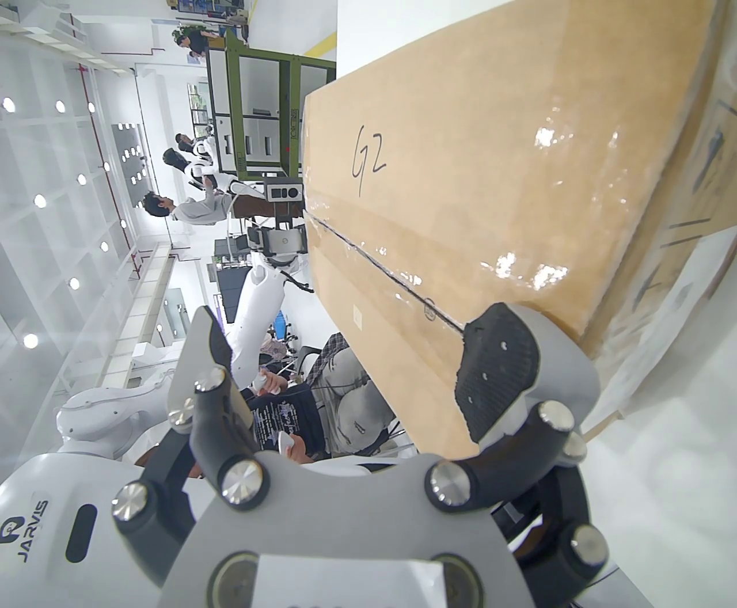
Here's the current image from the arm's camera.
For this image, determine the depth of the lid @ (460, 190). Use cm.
About 10.9 cm.
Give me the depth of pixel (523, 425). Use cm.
About 6.4 cm.
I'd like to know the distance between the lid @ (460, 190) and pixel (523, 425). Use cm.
About 8.6 cm.
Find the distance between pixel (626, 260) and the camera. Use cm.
About 6.4 cm.
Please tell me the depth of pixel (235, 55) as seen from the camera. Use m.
About 1.232 m.
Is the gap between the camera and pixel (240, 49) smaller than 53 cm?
Nope.
